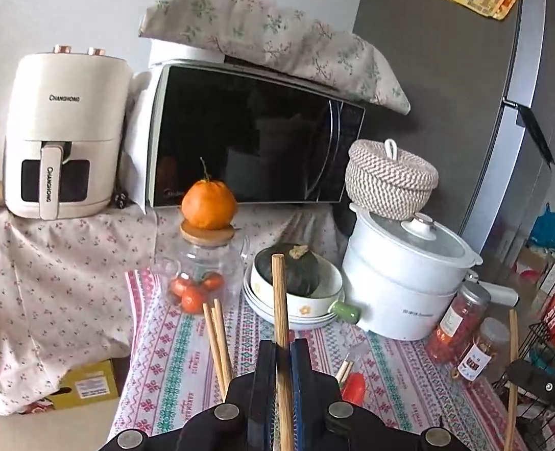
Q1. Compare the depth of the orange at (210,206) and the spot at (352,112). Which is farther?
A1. The spot at (352,112), it's more distant.

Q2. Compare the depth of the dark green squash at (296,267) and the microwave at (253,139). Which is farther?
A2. The microwave, it's more distant.

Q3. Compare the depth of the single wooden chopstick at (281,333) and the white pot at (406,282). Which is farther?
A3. The white pot, it's more distant.

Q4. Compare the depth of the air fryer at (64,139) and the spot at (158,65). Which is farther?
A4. The spot at (158,65), it's more distant.

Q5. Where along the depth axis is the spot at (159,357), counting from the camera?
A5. Approximately 37.2 cm.

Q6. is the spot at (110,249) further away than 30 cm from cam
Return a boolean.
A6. true

